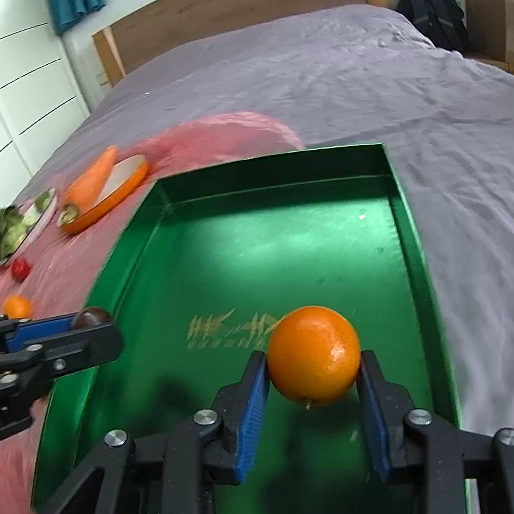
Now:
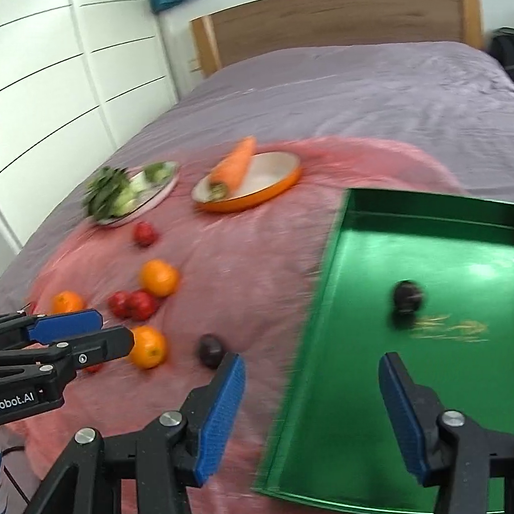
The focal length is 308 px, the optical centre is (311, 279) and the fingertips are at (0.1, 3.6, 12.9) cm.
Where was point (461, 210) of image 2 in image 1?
[296, 169]
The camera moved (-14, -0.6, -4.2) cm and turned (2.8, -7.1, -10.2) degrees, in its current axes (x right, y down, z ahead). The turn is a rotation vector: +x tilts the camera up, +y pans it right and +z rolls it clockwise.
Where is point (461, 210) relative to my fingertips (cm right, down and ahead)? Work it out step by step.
Same point in image 1: (296, 169)
Lens distortion: too large to triangulate
Depth ≈ 30.8 cm
Right of the camera ≈ 16.8 cm
Down from the camera ≈ -7.7 cm
Offset = (right, down, depth) − fingertips = (16.8, -7.7, 30.8) − (0.1, 3.6, 12.9) = (16.7, -11.3, 17.9) cm
Between the fingers? no
